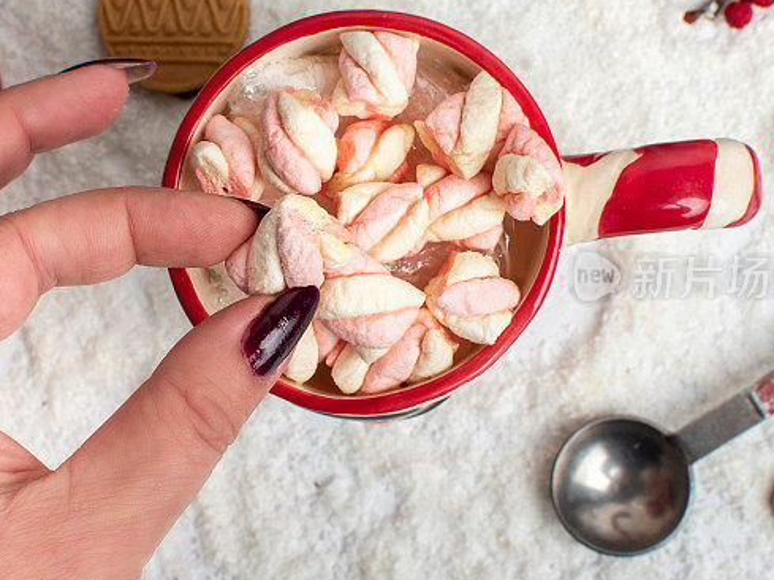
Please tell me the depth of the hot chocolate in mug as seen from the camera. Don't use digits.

Three hundred two millimetres.

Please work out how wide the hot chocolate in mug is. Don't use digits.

Eighty-four millimetres.

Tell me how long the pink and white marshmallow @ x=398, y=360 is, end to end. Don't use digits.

Twenty-eight millimetres.

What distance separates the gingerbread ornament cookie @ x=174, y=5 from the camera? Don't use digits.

Three hundred sixty-seven millimetres.

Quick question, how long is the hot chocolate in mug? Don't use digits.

One hundred forty millimetres.

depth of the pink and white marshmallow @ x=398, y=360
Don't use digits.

Two hundred eighty-one millimetres.

